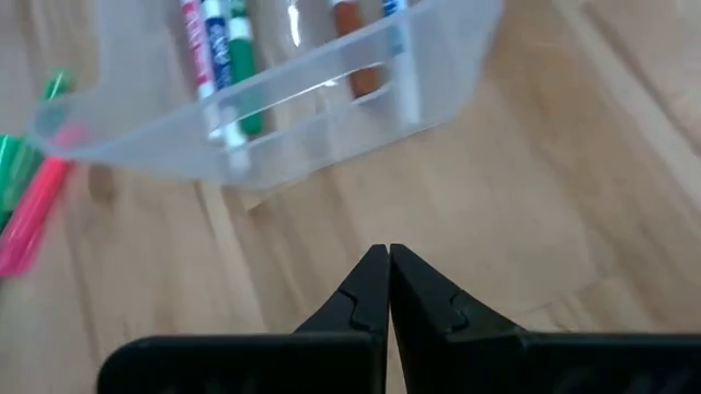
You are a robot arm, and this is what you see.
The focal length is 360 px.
Need the closer of point x=537, y=238 and point x=138, y=99 to the camera.
Point x=537, y=238.
Need depth of point x=634, y=223 from the camera. Roughly is fine. Say it as you would aloud.
One hundred twenty-three millimetres.
Find the distance between point x=352, y=293 and the camera. Roughly is fine. Say it as you would aloud.
Seventy-two millimetres.
Distance of point x=477, y=107 from the lens? Roughly is fine. Say it as you would aloud.
One hundred forty-six millimetres.
Is point x=364, y=245 more than 300 millimetres from where the picture was taken? Reply YES or NO.
NO.
